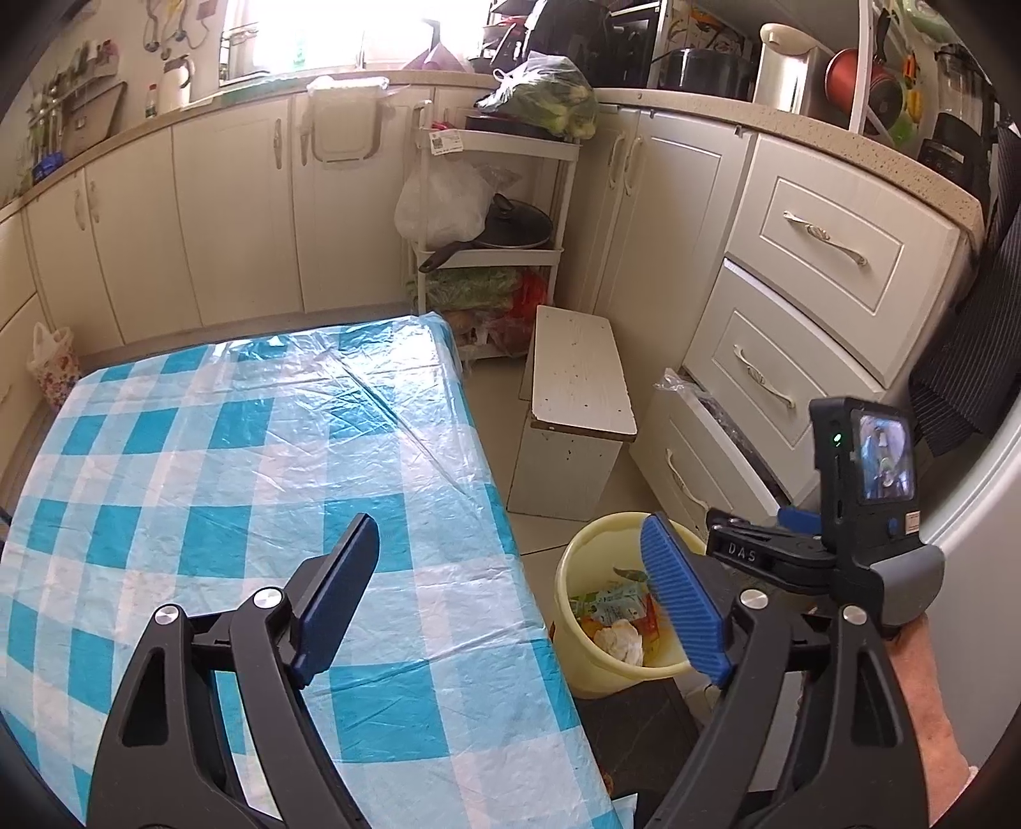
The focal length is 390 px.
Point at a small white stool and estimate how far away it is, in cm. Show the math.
Location: (579, 424)
Opposite edges: (531, 409), (635, 423)
Size in the image = √((635 - 531)² + (423 - 409)²) = 105 px
Physical size ≈ 16.8 cm
Distance from the camera = focal length × physical size / size in the image = 390 × 16.8 / 105 = 62.4 cm
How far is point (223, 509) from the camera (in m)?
0.217
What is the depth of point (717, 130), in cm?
44.5
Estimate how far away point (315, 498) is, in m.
0.240
